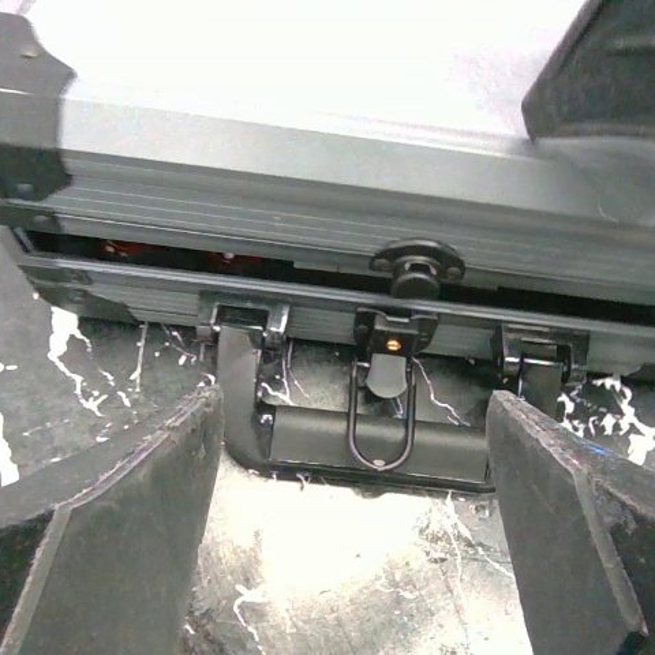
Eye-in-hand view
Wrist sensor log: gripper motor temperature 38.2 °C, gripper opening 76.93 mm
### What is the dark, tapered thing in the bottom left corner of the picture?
It is one of the gripper's fingers.

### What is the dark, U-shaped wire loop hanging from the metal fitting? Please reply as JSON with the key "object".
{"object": "latch loop"}

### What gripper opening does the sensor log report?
76.93 mm

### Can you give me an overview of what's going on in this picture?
A silver and black hard case sits on a dark, marble-patterned surface with white veins, and its lid is slightly open. Its black carrying handle and metal latch face the camera. Two dark gripper fingers reach in from the lower left and lower right, on either side of the handle.

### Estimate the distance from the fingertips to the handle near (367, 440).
roughly 9.0 centimeters

